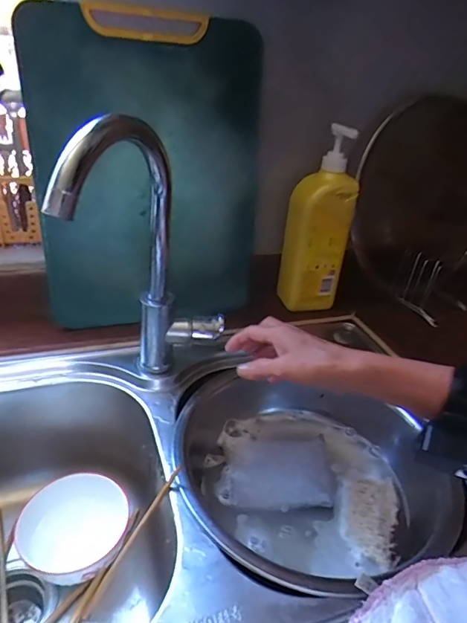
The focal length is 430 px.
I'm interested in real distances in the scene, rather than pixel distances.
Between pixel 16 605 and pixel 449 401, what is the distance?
569 mm

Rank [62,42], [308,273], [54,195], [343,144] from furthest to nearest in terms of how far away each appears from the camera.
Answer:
[308,273]
[343,144]
[62,42]
[54,195]

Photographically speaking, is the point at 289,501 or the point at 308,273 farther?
the point at 308,273

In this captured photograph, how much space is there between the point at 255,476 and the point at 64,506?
24.6cm

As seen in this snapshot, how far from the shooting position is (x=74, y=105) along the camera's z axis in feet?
1.775

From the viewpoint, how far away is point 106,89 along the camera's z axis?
54.4cm

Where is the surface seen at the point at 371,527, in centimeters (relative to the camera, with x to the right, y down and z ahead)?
(15.4, 24.1, 48.2)

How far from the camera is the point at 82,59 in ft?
1.692

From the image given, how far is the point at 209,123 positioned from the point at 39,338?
1.285ft

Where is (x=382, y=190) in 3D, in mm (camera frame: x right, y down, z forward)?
(303, -246, 878)

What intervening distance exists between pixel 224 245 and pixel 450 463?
1.458 ft

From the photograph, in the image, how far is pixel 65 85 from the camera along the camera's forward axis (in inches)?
20.64

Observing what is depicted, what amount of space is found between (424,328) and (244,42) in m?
0.544

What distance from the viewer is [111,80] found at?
0.539m

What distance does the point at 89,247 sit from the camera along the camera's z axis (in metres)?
0.599

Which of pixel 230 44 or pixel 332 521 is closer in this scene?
pixel 332 521

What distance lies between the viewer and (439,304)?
0.758m

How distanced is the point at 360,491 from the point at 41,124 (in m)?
0.594

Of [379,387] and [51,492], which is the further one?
[51,492]

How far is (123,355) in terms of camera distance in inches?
23.61

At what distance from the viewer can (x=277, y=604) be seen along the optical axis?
1.173ft

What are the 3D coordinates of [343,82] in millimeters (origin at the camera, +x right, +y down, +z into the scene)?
(171, -355, 668)

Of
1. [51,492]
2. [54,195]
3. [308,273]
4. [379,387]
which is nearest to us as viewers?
[54,195]
